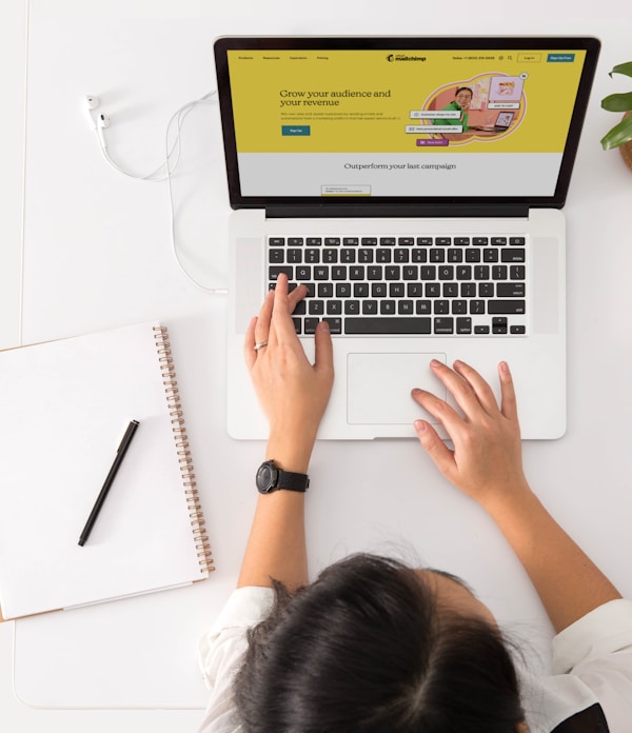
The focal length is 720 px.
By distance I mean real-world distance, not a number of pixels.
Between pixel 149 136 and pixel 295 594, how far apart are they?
1.93 feet

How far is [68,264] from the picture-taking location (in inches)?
35.3

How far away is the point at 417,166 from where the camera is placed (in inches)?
32.2

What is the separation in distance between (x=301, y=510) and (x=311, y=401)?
126 mm

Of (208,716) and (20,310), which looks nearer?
(208,716)

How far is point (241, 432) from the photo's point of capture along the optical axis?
86cm

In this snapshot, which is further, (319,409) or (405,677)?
(319,409)

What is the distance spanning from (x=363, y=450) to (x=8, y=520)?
1.40 ft

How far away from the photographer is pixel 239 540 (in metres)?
0.86

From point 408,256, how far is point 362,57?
9.6 inches

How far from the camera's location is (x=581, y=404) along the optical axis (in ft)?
2.85

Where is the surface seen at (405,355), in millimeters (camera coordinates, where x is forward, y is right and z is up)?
(860, 106, 13)

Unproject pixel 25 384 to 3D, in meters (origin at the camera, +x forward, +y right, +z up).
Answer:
(0.87, -0.35, -0.02)

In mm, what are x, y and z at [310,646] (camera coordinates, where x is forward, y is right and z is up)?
(600, -5, -232)

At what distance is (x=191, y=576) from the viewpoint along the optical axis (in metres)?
0.84

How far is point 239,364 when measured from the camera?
87 centimetres

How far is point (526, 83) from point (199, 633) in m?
0.70

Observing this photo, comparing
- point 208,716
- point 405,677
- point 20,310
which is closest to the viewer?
point 405,677

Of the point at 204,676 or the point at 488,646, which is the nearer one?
the point at 488,646

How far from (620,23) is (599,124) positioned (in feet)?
0.42

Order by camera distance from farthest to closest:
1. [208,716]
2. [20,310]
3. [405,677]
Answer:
1. [20,310]
2. [208,716]
3. [405,677]

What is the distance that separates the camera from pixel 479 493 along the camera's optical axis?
33.0 inches

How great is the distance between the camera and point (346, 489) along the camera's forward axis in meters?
0.86
